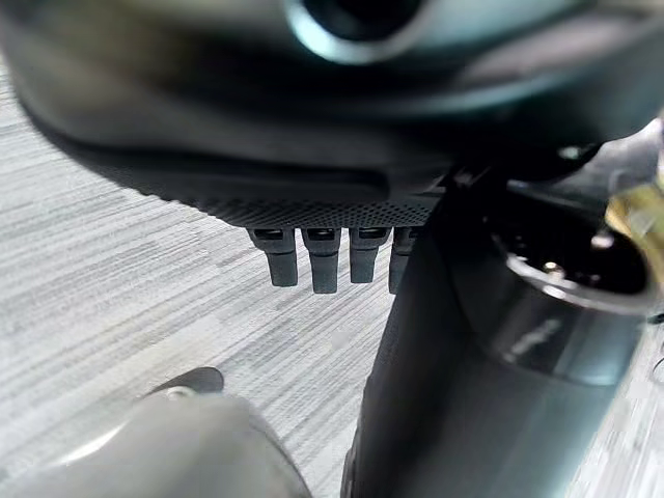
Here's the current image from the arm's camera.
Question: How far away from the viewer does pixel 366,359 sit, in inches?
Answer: about 25.0 in

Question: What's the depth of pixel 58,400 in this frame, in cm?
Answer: about 40.9 cm

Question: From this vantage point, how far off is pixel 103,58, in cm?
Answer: about 4.3 cm

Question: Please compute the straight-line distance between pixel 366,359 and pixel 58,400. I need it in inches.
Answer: about 18.9 in

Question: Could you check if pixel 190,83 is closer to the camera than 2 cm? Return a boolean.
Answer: false

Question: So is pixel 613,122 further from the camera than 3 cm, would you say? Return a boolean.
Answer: true

